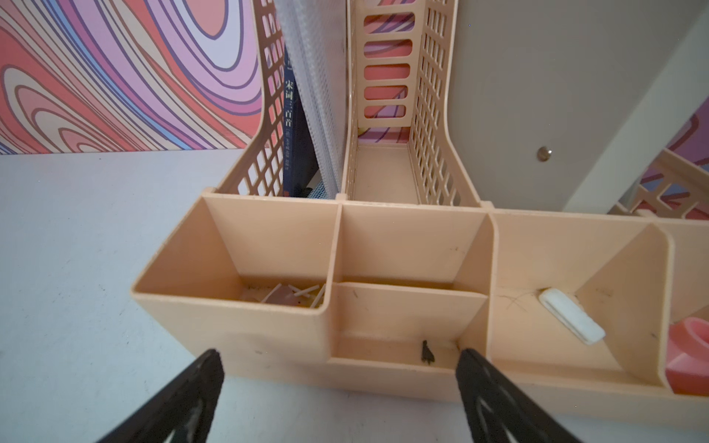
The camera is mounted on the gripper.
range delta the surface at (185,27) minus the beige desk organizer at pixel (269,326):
211 mm.
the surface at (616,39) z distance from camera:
95 mm.
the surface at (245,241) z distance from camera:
163 mm.
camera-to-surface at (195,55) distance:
340 mm.
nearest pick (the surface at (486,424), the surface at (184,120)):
The surface at (486,424).
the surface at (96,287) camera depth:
213 mm.
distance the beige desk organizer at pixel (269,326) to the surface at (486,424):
85 mm.
